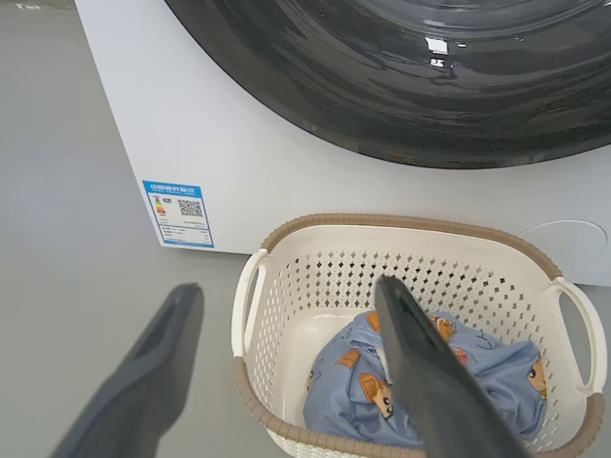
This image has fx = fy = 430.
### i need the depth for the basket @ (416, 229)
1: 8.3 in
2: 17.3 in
2: 17.3 in

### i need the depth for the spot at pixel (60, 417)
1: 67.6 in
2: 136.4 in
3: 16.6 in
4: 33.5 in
3: 16.6 in

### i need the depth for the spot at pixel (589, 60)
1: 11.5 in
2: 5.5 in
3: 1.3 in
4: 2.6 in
1: 11.5 in

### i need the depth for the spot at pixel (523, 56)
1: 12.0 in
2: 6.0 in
1: 12.0 in

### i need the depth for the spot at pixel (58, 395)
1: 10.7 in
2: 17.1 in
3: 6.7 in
2: 17.1 in

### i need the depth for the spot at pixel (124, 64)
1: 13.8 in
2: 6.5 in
1: 13.8 in

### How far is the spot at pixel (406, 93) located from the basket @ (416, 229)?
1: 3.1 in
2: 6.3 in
2: 6.3 in

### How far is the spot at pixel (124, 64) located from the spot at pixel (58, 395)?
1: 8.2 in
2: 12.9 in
2: 12.9 in

